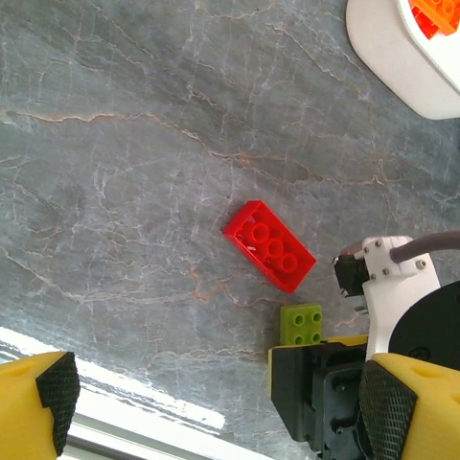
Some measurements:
Stitching this image onto the left end of a panorama, would the white bin at 446,80 sit nearer the stitch line than the far edge?
(A) yes
(B) no
-> A
For someone looking through this camera's viewfinder, is the white bin at 446,80 on their left or right?
(A) right
(B) left
-> A
